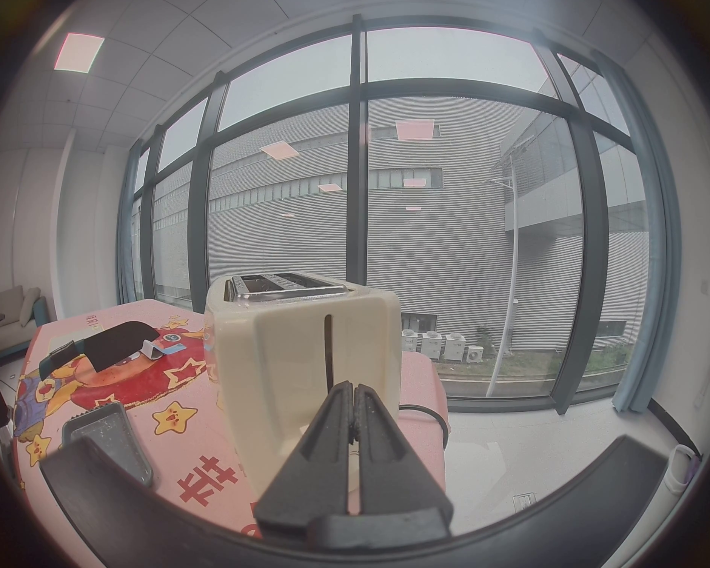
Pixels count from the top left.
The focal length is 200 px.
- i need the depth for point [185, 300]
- Roughly 66.8 inches.
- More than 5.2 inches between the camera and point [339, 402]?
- Nope.
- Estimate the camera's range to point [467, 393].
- Roughly 40.1 inches.
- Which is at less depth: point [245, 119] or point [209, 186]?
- Point [245, 119].
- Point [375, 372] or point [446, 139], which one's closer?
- Point [375, 372].
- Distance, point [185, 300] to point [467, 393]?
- Roughly 104.4 inches.
